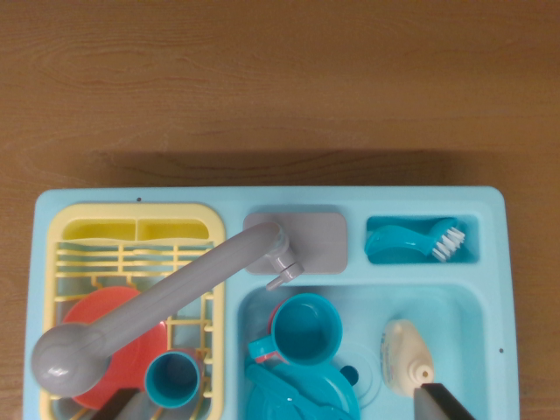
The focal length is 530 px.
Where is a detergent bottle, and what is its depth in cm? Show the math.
Position in the image: (406, 357)
Opposite edges: (407, 320), (407, 396)
Size in the image = 396 − 320 = 76 px
Actual size ≈ 6.2 cm
Distance = focal length × actual size ÷ size in the image = 530 × 6.2 ÷ 76 = 43.2 cm
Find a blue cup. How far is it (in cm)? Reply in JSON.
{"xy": [306, 328], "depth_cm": 46.8}
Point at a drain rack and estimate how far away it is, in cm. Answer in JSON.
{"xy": [61, 262], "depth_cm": 43.3}
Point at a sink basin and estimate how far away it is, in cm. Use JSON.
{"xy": [455, 306], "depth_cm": 49.0}
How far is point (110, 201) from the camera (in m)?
0.437
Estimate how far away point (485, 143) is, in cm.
55.2
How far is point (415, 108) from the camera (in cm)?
55.4
